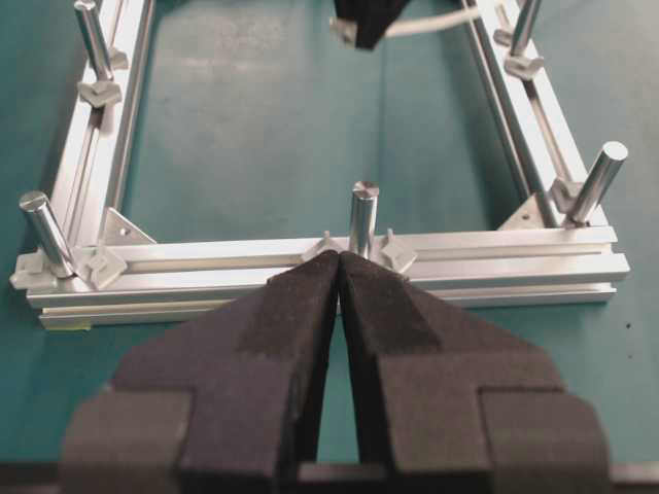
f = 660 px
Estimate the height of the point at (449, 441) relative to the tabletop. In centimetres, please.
24.3
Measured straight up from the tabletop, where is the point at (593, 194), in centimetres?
5.4
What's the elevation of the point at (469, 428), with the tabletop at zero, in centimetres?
24.2
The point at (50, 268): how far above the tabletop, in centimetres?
3.6
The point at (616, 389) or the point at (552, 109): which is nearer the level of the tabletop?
point at (616, 389)
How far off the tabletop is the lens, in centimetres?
30.0
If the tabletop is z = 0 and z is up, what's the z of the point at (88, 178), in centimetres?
1.9
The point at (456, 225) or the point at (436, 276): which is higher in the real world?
point at (436, 276)
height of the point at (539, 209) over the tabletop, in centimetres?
2.3
